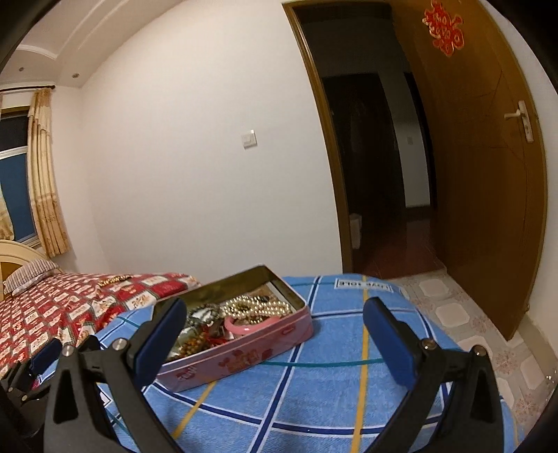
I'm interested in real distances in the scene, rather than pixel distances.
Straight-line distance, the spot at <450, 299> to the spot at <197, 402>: 135.2 centimetres.
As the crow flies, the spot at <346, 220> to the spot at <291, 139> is 58.0 centimetres.
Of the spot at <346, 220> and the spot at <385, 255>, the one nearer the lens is the spot at <346, 220>.
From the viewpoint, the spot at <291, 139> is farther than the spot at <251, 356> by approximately 94.5 centimetres.
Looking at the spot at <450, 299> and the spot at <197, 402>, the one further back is the spot at <450, 299>.
